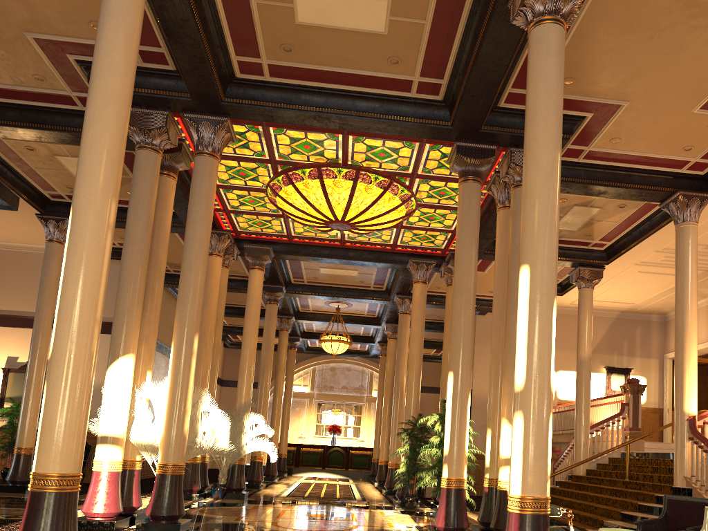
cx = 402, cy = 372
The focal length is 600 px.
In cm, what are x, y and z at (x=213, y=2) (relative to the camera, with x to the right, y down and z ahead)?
(-219, -421, 683)

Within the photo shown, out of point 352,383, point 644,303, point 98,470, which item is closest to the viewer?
point 98,470

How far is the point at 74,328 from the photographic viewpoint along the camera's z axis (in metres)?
4.89

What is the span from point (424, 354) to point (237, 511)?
783 inches

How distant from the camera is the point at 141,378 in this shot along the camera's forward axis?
9021mm

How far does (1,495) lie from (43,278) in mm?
4562

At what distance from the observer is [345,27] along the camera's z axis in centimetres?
715

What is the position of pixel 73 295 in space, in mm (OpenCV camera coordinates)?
(-2688, -630, 4915)

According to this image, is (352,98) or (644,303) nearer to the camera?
(352,98)

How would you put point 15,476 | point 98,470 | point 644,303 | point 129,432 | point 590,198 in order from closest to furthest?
1. point 98,470
2. point 129,432
3. point 590,198
4. point 15,476
5. point 644,303

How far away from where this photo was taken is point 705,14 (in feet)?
21.8

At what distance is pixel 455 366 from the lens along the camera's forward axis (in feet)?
28.6

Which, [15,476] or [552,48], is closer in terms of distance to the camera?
[552,48]

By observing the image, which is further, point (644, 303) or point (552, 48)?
point (644, 303)

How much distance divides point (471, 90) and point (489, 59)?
655mm

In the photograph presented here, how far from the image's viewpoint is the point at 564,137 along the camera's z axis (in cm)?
881

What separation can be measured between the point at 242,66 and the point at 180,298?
320 cm

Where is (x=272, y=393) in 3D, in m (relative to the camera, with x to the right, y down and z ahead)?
(-6.39, 1.05, 29.79)

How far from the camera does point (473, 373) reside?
1973 cm

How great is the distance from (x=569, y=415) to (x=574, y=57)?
40.5ft

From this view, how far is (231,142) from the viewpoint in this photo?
30.0 feet

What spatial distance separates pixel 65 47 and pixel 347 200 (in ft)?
15.7

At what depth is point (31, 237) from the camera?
15.8m
